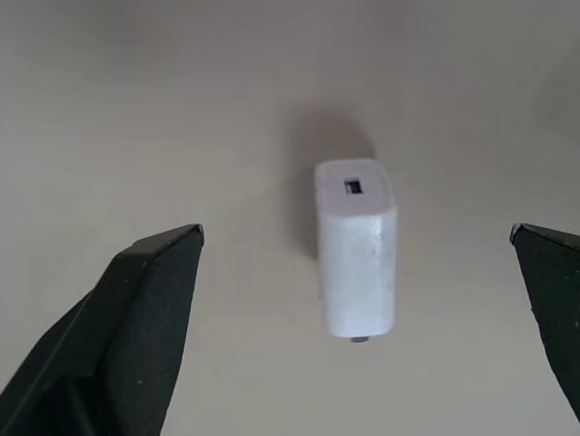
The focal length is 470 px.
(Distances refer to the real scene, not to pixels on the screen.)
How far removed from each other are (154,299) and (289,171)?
0.09 meters

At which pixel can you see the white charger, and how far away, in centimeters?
(357, 250), 12.9 centimeters

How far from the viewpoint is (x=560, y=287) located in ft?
0.28

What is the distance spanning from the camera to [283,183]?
15.6 cm

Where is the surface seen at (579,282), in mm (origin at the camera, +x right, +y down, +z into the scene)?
(49, 11, 78)

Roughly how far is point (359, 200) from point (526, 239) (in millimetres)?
45

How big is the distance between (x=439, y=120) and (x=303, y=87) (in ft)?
0.14

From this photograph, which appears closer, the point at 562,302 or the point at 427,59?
the point at 562,302

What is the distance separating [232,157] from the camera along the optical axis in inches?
5.93

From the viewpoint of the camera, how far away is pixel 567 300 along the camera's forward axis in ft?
0.27

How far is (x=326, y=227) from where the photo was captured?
0.13 metres

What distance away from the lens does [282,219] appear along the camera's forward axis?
0.530 ft

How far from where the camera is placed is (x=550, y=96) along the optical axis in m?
0.14

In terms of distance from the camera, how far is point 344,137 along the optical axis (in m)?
0.15

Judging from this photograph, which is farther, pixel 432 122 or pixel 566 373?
pixel 432 122

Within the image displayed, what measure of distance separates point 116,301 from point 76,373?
0.01 m

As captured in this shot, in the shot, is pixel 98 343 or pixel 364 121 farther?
pixel 364 121

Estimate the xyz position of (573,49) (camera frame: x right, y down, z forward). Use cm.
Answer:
(8.5, -5.1, 13.5)
